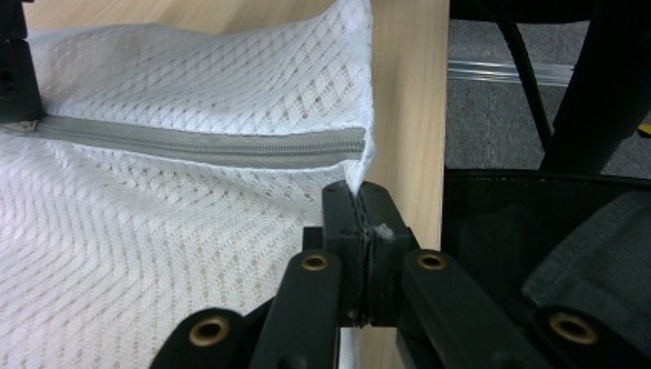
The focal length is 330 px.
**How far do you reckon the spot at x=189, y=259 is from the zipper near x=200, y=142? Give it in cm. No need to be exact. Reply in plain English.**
The actual distance between the spot at x=189, y=259 and the zipper near x=200, y=142 is close to 5 cm.

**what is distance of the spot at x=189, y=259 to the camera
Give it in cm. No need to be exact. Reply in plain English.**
The distance from the camera to the spot at x=189, y=259 is 13 cm.

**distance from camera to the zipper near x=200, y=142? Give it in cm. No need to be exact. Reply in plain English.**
The distance between the lens and the zipper near x=200, y=142 is 15 cm.

